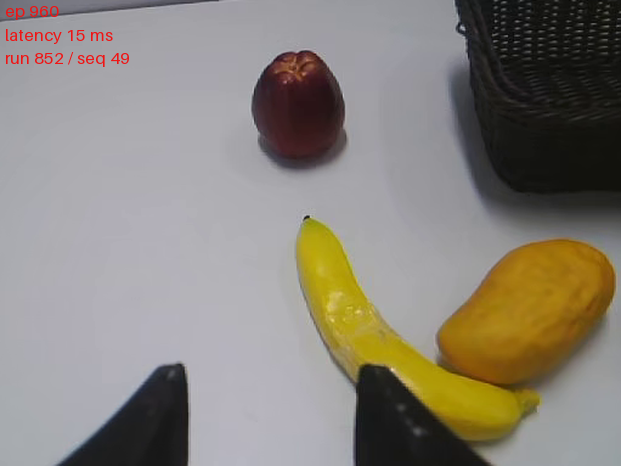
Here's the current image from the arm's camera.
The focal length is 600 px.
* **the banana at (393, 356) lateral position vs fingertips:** 7.6 cm to the right
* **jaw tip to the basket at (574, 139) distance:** 37.8 cm
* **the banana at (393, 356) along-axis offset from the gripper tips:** 20.7 cm
